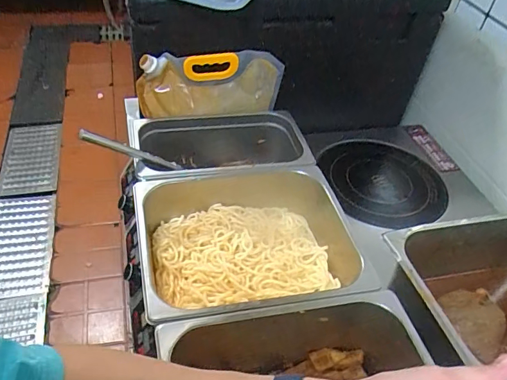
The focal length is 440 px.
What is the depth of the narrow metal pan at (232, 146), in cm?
86.1
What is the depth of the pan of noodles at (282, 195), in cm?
69.9
